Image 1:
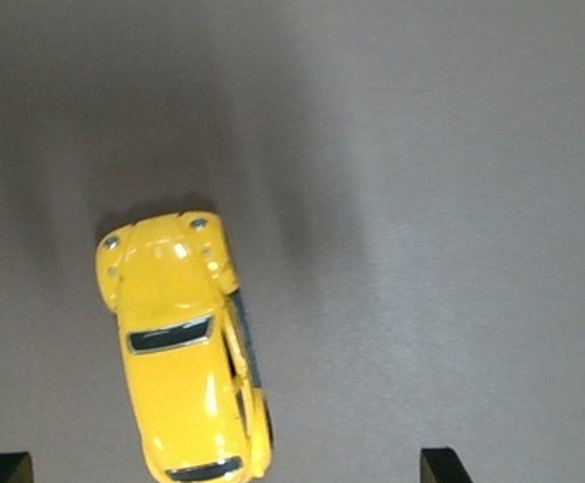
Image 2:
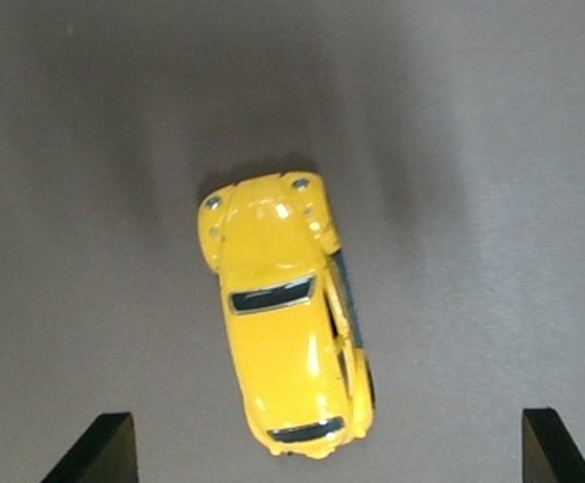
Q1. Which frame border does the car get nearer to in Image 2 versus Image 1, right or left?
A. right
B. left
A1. A

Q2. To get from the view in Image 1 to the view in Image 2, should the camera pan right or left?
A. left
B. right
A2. A

